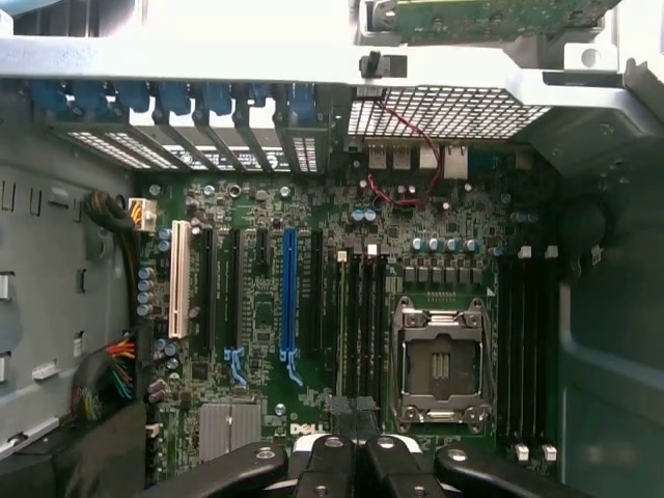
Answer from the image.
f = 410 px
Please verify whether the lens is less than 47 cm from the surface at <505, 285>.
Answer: Yes.
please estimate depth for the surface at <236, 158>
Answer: 27.7 cm.
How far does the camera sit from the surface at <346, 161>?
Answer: 31.8 cm.
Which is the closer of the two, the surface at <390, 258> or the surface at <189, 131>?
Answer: The surface at <189, 131>.
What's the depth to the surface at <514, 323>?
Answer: 31.5 cm.
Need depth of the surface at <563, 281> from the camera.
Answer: 31.4 cm.
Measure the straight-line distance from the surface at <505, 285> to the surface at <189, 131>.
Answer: 25.0 cm.
